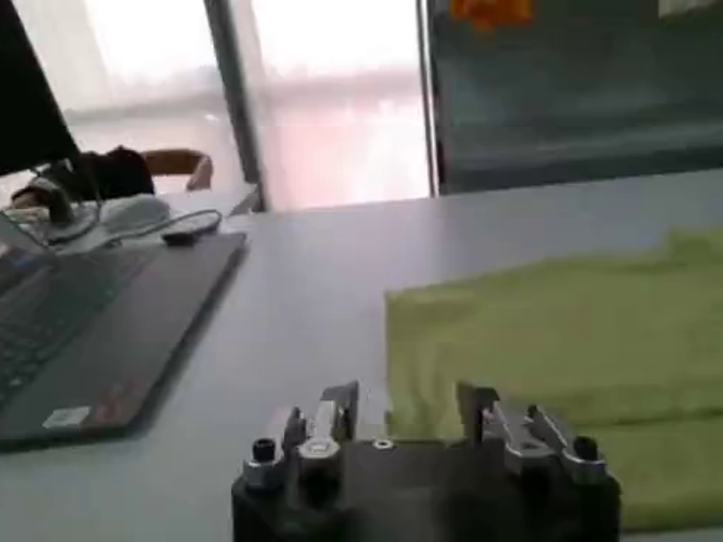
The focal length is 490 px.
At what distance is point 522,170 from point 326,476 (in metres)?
1.542

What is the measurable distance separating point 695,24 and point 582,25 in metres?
0.322

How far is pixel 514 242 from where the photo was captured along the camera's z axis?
52.4 centimetres

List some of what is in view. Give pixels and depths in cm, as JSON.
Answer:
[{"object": "shirt", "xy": [614, 339], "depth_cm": 33.6}]

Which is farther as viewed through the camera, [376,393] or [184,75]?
[184,75]

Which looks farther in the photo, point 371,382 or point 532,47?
point 532,47

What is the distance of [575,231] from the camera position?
1.730 feet

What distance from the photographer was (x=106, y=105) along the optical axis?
1.897 m

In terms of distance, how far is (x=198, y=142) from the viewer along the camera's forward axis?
1.920 m

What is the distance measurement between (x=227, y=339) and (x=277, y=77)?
5.108ft

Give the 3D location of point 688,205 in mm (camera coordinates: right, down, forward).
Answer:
(385, -77, 555)

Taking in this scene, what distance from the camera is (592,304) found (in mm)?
381

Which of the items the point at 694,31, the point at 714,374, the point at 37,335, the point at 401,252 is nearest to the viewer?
the point at 714,374

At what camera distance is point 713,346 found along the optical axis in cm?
31.4

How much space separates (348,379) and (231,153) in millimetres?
1739

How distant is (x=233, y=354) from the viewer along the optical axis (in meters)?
0.394

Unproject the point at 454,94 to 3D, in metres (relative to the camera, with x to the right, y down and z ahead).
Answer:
(0.290, -0.547, 1.507)

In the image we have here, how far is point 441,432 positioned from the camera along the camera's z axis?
0.279 m
